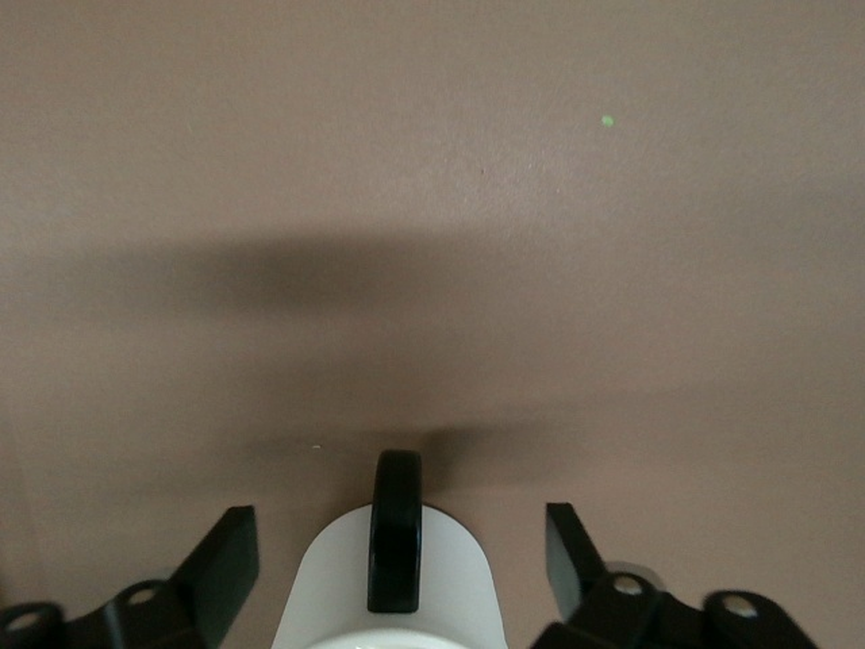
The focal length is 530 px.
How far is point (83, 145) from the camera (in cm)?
19.7
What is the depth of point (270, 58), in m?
0.19
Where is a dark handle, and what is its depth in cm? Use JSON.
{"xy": [396, 527], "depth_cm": 16.5}
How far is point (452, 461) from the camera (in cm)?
22.6
